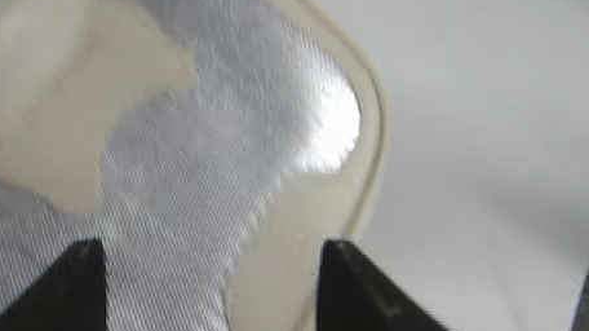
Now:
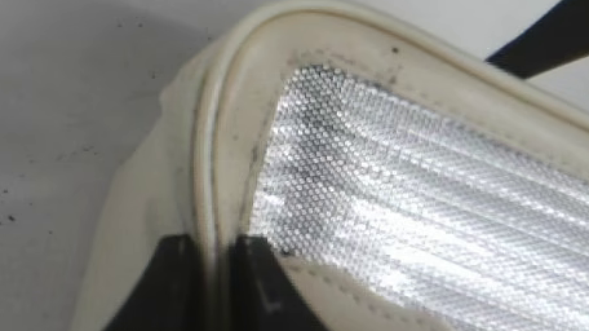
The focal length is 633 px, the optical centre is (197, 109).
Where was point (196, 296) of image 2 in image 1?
on the gripper
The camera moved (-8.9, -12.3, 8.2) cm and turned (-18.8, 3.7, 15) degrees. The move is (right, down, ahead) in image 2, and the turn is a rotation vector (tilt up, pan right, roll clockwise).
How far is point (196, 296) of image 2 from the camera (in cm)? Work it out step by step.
In image 1: it moves with the camera, so can't triangulate
Estimated depth: about 10.2 cm
